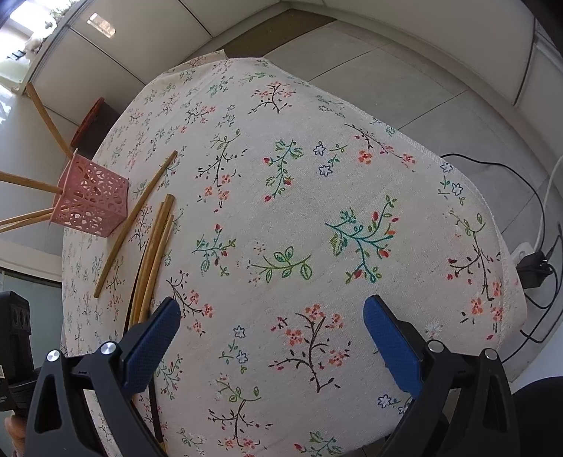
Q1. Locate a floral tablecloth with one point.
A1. (313, 213)

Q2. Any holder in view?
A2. Yes.

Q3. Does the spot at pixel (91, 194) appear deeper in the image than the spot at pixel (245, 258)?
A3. Yes.

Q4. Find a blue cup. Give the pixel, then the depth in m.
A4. Not in the image.

